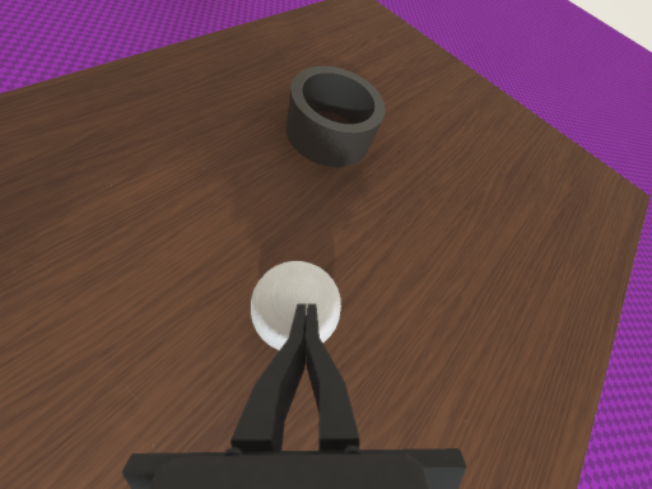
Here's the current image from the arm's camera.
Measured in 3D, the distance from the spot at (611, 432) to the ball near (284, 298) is 54.7 inches.
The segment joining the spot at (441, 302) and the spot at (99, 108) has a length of 14.7 inches.
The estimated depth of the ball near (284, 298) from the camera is 7.0 inches.
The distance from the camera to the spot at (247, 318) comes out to 8.9 inches.
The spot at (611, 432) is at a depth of 38.3 inches.
